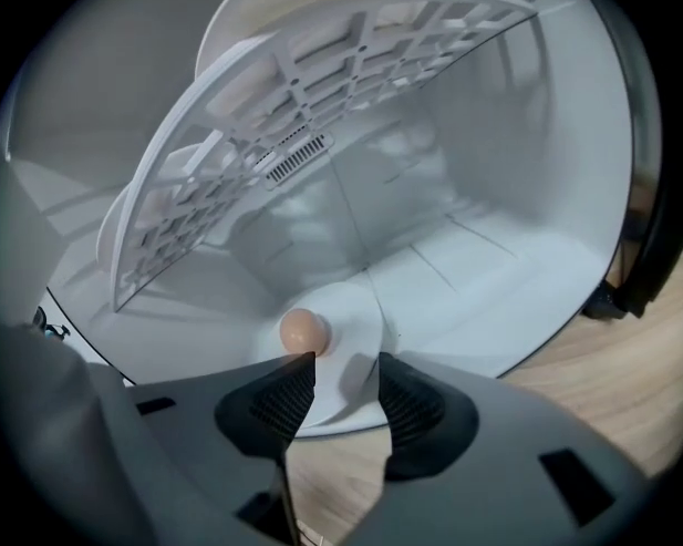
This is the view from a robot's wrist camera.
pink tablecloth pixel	not visible
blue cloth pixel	not found
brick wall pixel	no brick wall in view
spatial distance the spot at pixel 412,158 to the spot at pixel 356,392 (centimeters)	25.8
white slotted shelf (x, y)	279,153
